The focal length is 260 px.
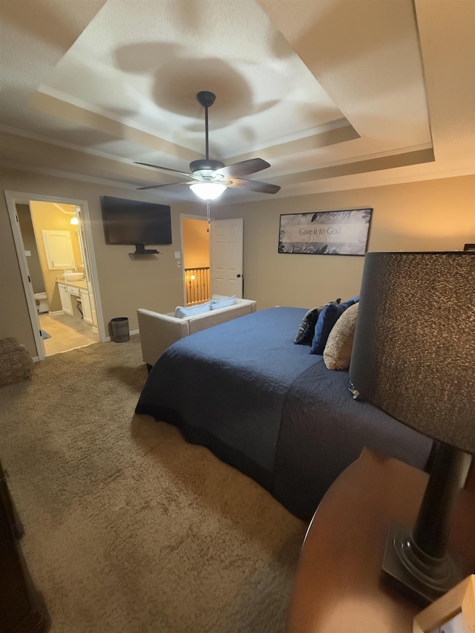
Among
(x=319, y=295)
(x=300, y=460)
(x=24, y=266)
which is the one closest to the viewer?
(x=300, y=460)

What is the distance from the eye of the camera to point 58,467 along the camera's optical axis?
6.17 ft

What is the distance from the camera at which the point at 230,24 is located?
60.4 inches

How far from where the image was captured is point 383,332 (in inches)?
20.5

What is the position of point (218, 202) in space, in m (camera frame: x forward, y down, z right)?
(5.36, -2.35, -0.39)

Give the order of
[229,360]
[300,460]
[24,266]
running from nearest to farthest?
[300,460]
[229,360]
[24,266]

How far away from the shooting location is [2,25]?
1.30 metres

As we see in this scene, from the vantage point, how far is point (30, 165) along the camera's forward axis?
311cm

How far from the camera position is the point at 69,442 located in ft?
6.92

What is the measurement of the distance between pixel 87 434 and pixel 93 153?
3103mm

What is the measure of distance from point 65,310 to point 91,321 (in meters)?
1.35

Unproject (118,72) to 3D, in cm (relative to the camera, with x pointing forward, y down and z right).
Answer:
(193, -183, -89)

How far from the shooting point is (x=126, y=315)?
457 centimetres

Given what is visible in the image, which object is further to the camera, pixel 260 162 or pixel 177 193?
pixel 177 193

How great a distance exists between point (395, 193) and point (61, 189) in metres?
4.56

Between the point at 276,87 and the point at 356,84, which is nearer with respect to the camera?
the point at 356,84

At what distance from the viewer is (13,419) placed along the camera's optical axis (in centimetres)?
237

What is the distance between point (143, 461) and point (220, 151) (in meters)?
3.59

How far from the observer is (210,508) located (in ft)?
5.23

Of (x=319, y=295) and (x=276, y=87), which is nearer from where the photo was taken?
(x=276, y=87)

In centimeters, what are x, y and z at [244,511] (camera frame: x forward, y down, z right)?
(158, 119, 4)

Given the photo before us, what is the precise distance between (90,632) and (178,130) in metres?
3.80

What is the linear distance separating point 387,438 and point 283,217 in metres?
4.05
